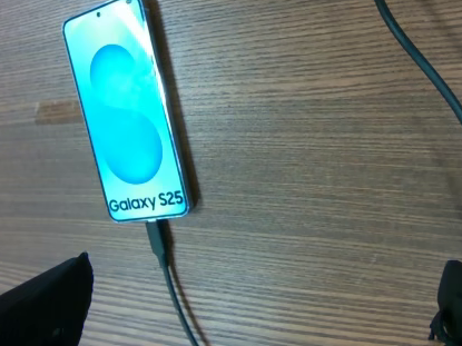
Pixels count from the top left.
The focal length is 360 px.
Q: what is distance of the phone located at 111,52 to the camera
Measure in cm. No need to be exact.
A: Around 24 cm.
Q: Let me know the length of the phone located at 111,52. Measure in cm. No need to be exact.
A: Around 15 cm.
